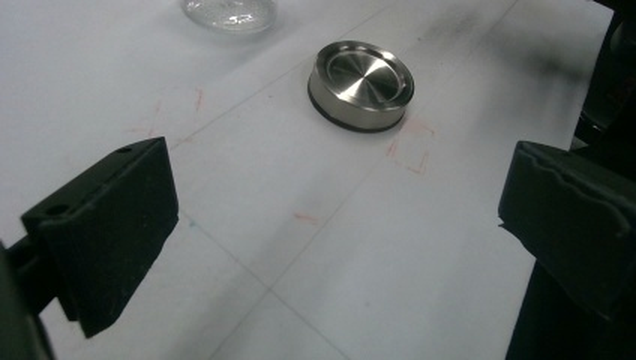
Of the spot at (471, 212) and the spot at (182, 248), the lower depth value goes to the spot at (182, 248).
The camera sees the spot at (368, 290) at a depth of 162 millimetres.
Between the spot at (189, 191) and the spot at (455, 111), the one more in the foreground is the spot at (189, 191).
